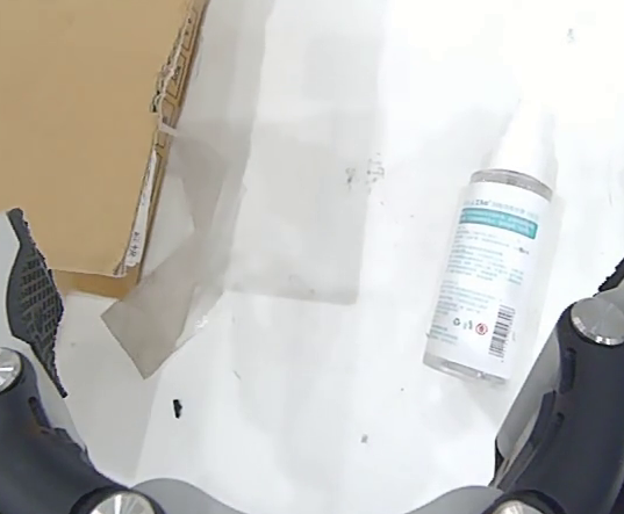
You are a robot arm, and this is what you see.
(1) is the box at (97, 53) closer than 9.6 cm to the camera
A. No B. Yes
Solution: A. No
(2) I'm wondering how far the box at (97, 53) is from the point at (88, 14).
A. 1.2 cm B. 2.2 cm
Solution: B. 2.2 cm
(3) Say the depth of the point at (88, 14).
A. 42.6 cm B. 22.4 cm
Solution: B. 22.4 cm
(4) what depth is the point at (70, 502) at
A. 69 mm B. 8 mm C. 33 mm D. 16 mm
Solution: A. 69 mm
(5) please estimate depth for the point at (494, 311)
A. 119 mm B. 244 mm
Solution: B. 244 mm
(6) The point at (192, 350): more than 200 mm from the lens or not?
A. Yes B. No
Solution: A. Yes
